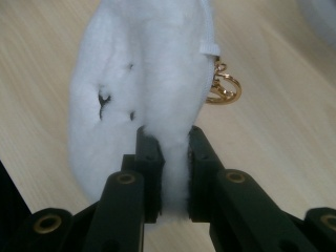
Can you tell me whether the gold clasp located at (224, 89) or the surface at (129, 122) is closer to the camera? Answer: surface at (129, 122)
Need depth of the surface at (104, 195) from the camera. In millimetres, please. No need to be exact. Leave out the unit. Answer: 63
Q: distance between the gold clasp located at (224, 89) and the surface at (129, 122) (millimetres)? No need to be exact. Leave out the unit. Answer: 104
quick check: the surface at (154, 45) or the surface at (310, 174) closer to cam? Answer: surface at (154, 45)
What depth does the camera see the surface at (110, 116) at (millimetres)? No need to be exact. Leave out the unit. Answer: 133
